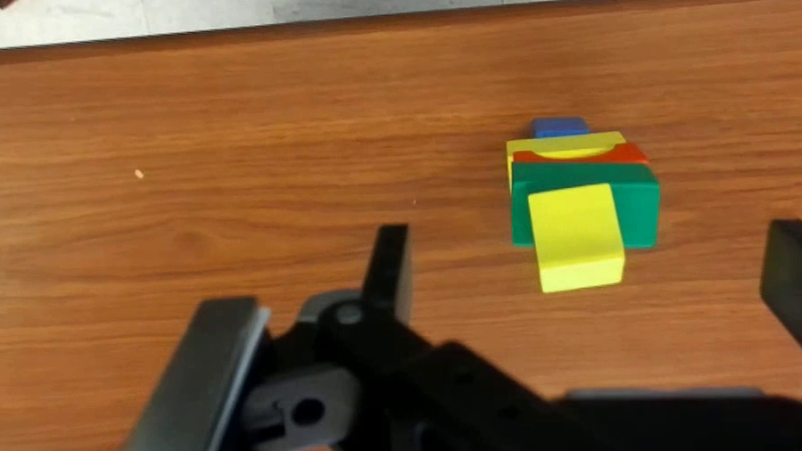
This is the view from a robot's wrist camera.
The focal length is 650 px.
The yellow top block at (581, 256) is roughly 3 centimetres across.
The estimated depth of the yellow top block at (581, 256) from the camera is 21 centimetres.
